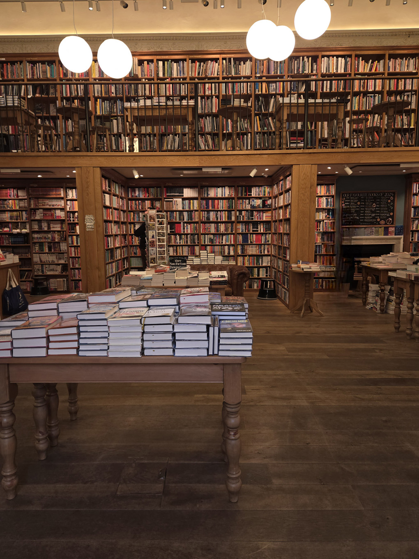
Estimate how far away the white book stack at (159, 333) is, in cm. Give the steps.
Opposite edges: (160, 306), (159, 355)
Actual size ≈ 23.8 cm
Apparent size = √((160 - 159)² + (355 - 306)²) = 49 px
Focal length ≈ 350 px
Distance from the camera = focal length · actual size / apparent size = 350 · 23.8 / 49 = 170.0 cm
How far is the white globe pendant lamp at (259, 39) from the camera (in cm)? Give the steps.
Opposite edges: (265, 19), (255, 58)
Actual size ≈ 35.8 cm
Apparent size = √((265 - 255)² + (58 - 19)²) = 40 px
Distance from the camera = focal length · actual size / apparent size = 350 · 35.8 / 40 = 313.2 cm
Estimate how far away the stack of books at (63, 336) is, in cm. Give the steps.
Opposite edges: (63, 320), (63, 354)
Actual size ≈ 16.8 cm
Apparent size = 354 - 320 = 34 px
Distance from the camera = focal length · actual size / apparent size = 350 · 16.8 / 34 = 172.9 cm
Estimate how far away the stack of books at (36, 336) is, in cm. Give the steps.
Opposite edges: (13, 356), (61, 317)
Actual size ≈ 29.9 cm
Apparent size = √((61 - 13)² + (356 - 317)²) = 62 px
Distance from the camera = focal length · actual size / apparent size = 350 · 29.9 / 62 = 168.8 cm
